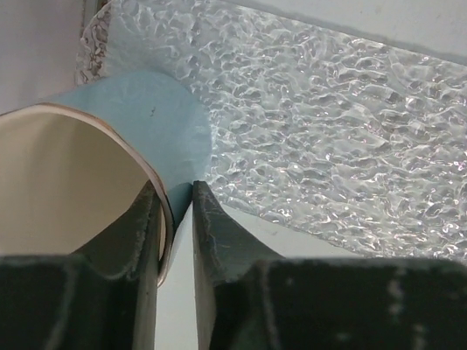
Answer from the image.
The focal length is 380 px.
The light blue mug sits five centimetres from the gripper's fingertips.
